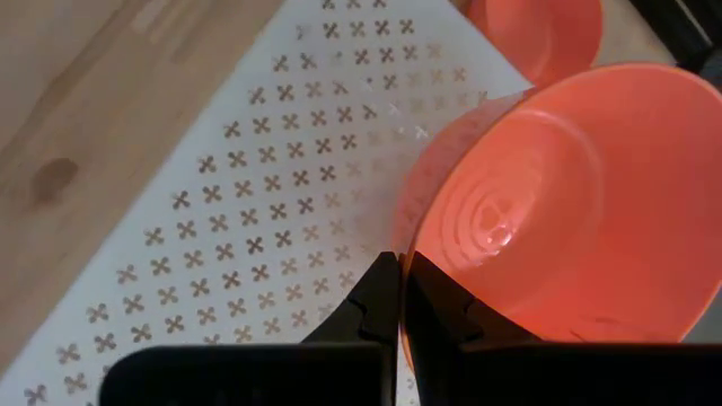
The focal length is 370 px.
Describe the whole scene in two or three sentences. A black gripper is holding the rim of an orange-red cup or bowl, seen close up on the right. Behind it is a white sheet with rows of small brown cross-shaped marks, lying on a light wooden surface. Another orange-red round item is partly visible near the top, beside something dark in the corner.
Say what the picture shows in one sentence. A black gripper has its fingers at the rim of an orange-red container above a white patterned sheet on a wooden surface.
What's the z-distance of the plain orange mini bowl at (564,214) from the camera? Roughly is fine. 15 cm
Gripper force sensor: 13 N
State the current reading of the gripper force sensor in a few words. 13 N
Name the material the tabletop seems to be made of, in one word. Wood
